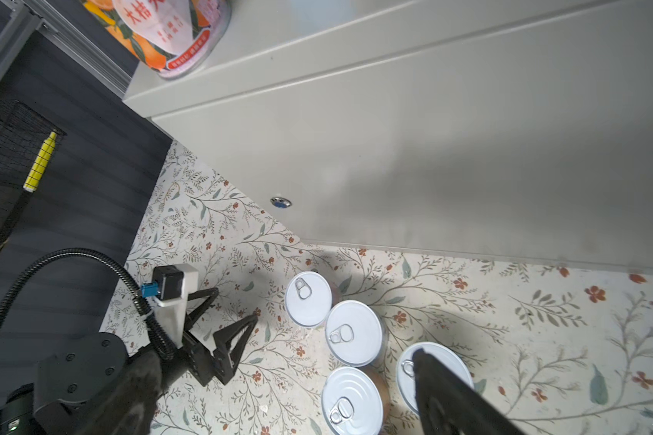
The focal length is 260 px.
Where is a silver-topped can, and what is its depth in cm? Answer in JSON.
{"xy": [354, 329], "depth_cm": 33.8}
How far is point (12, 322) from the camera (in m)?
0.56
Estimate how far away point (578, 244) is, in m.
0.25
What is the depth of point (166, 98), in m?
0.18
